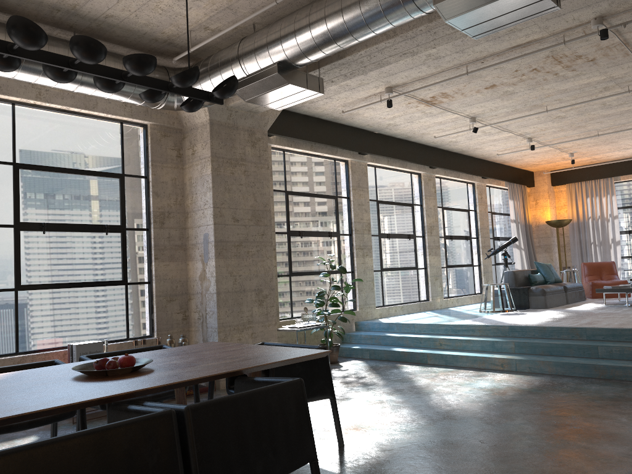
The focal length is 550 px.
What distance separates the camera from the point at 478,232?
1242 cm

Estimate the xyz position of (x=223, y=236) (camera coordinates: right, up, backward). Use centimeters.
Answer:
(-110, 1, -646)

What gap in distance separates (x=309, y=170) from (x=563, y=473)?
6.08m

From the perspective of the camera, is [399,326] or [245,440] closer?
[245,440]

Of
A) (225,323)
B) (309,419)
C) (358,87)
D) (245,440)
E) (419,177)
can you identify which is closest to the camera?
(245,440)

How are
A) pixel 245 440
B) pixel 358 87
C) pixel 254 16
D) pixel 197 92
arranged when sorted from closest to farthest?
pixel 245 440, pixel 197 92, pixel 254 16, pixel 358 87

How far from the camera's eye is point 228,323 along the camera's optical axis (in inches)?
252

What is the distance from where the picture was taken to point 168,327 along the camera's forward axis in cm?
648

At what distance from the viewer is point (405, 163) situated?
33.9 feet

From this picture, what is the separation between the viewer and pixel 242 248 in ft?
21.8

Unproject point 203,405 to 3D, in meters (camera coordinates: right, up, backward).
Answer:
(-0.47, -0.72, -2.32)

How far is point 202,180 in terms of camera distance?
21.4 feet

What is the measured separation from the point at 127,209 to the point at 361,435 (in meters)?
3.76

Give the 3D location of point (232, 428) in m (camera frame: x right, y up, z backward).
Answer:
(-0.36, -0.84, -2.39)

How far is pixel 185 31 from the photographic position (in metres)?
5.59

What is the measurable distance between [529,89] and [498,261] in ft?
20.6

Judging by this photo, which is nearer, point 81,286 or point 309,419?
point 309,419

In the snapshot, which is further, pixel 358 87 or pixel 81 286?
pixel 358 87

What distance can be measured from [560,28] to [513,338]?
3.72 m

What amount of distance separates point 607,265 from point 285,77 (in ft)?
31.4

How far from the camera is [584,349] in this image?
6.19 meters

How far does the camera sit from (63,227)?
575 cm

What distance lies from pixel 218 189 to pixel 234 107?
103 cm
